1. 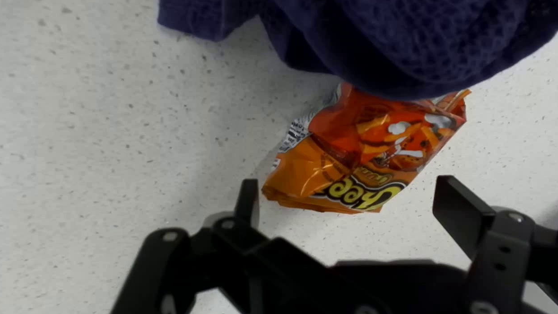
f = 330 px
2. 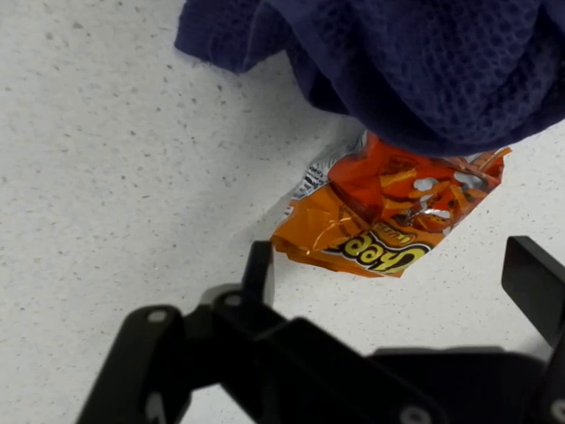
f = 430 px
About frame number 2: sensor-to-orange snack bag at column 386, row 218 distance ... 8.4 in
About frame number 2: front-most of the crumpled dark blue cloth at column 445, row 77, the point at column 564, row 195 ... The crumpled dark blue cloth at column 445, row 77
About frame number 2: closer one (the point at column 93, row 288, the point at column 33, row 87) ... The point at column 33, row 87
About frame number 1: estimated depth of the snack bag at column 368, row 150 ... 6.9 in
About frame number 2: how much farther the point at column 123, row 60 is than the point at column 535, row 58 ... 2.1 in
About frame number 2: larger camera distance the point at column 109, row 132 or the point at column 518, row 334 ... The point at column 518, row 334
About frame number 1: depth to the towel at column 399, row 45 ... 4.4 in
